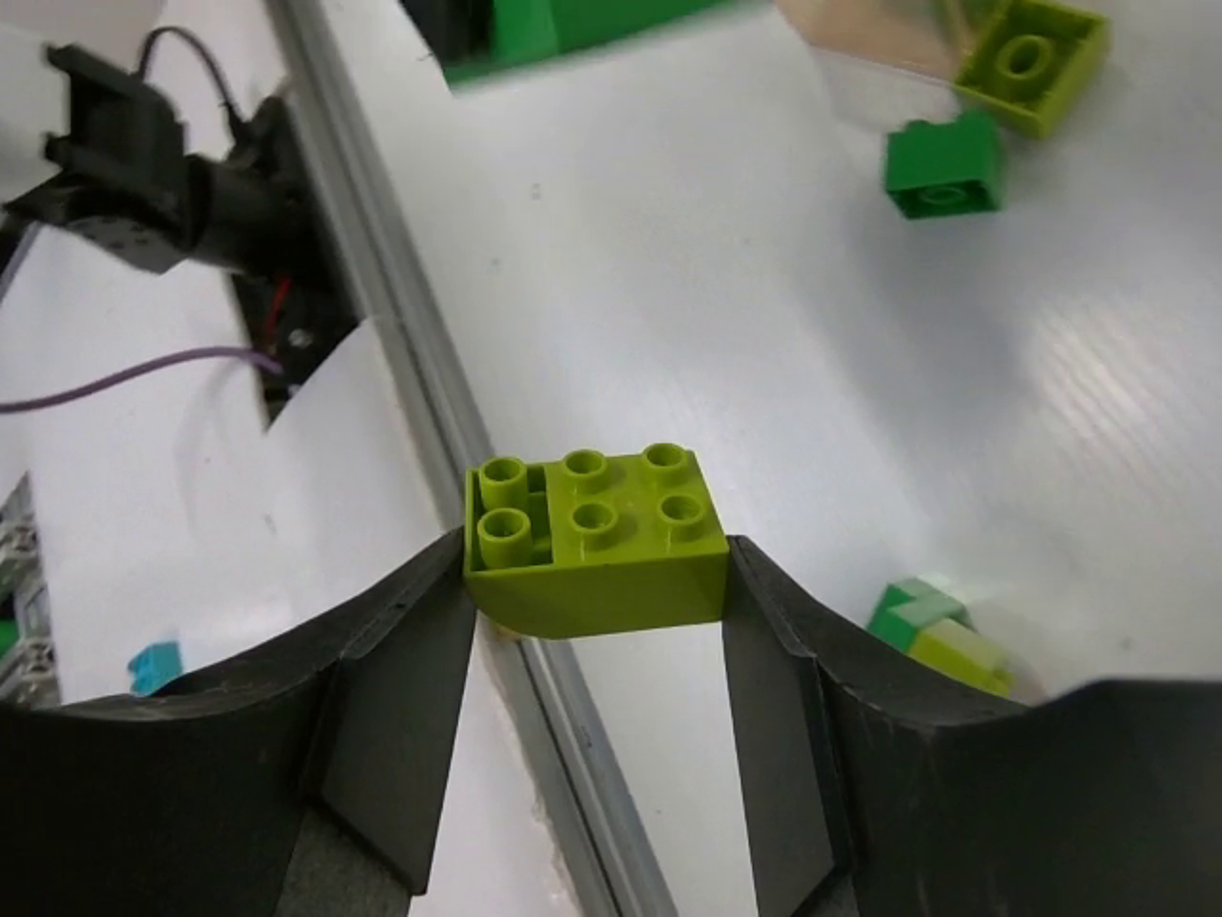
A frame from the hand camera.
With the dark green lego near (944, 170) as the reference, is the lime brick near (587, 545) down or up on screen?
A: down
B: up
A
Is a finger opening of 0.08 m wide enough for the lime brick near (587, 545)?
A: Yes
B: No
A
The lime brick near (587, 545): which way does the dark green lego near (944, 170) have to move to get there, right or left?
A: left
B: right
A
Is the dark green lego near (944, 170) narrow enough to fit between gripper fingers that open to 0.08 m?
A: Yes
B: No
A
Taking the lime brick near (587, 545) as the reference, is the dark green lego near (944, 170) farther or closer from the camera's point of view?
A: farther
B: closer
A
